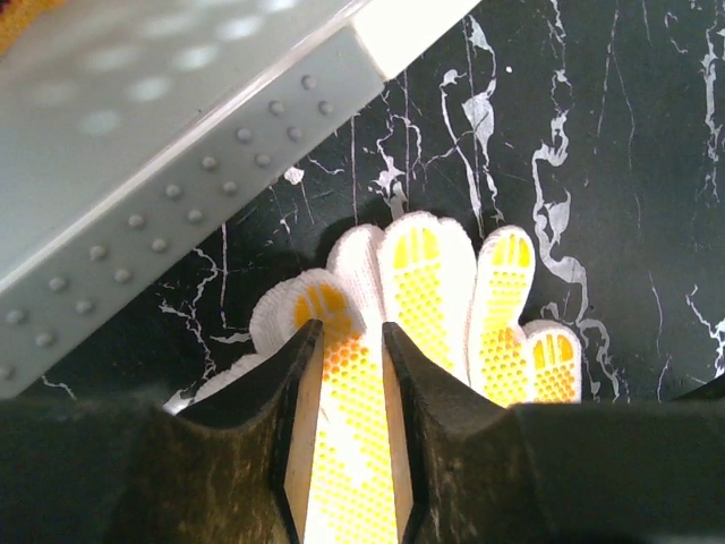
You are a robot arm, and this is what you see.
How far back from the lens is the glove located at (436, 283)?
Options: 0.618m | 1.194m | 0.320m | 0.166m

0.166m

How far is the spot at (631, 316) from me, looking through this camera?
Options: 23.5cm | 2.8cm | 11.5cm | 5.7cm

23.5cm

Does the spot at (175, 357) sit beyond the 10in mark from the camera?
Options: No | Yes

No

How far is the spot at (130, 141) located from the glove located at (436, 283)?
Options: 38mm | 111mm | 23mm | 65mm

111mm

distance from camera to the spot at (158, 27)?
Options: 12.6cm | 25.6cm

12.6cm

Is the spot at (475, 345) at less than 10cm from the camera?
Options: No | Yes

No

